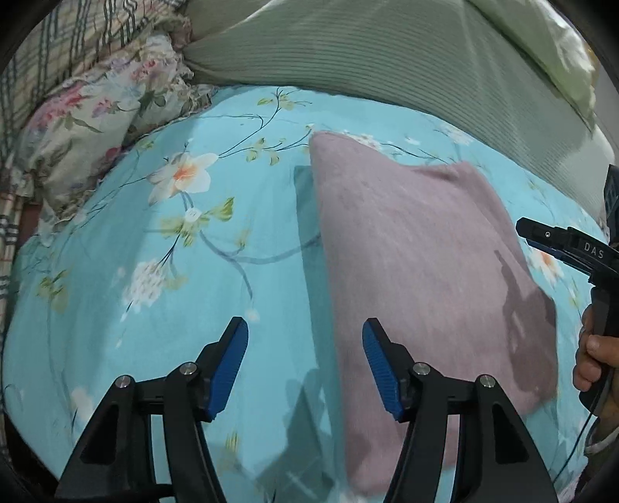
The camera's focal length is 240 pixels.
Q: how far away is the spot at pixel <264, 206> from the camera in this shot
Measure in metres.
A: 0.243 metres
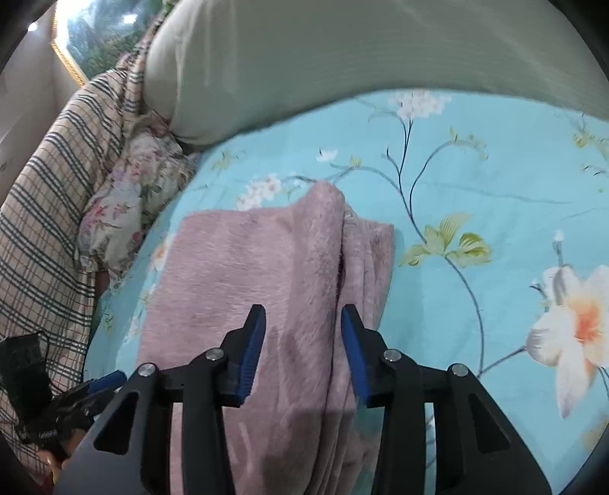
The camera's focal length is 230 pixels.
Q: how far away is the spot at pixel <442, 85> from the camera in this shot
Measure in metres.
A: 0.218 metres
